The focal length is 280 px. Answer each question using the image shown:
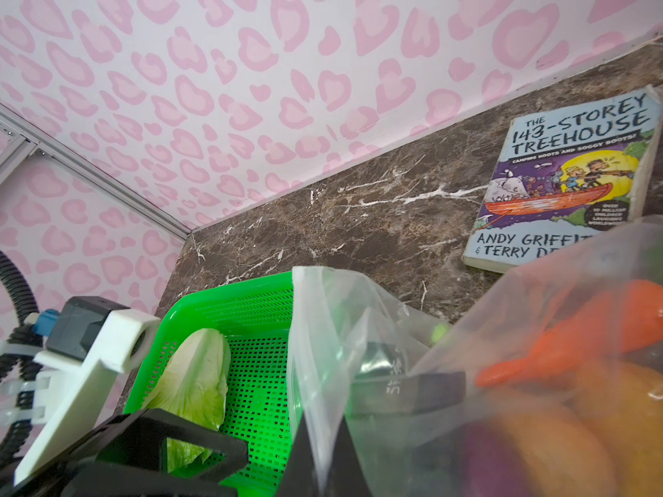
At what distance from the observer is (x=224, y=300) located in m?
0.427

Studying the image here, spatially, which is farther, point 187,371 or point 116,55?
point 116,55

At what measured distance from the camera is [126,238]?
75.0cm

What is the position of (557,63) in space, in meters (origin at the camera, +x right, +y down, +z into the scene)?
(0.319, -0.245, 0.408)

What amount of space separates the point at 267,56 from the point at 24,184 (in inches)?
24.65

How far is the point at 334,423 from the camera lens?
0.075 meters

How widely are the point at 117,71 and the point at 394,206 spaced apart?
0.546 metres

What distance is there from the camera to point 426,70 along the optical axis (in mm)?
435

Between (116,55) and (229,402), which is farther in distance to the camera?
(116,55)

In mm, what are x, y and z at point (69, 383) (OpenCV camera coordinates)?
(-153, 73, 155)

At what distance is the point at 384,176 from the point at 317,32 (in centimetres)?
22.6

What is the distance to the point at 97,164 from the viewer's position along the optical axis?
68.6cm

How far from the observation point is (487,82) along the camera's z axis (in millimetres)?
438

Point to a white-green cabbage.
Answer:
(197,378)

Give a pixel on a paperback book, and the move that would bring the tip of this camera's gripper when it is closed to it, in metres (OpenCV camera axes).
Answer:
(567, 180), offset (0.245, -0.116, 0.201)

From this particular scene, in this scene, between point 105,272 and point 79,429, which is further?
point 105,272

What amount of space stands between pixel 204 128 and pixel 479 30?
1.638 feet

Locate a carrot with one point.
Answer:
[614,331]

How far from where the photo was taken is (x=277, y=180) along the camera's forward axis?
0.657 meters

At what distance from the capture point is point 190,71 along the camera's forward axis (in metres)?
0.479
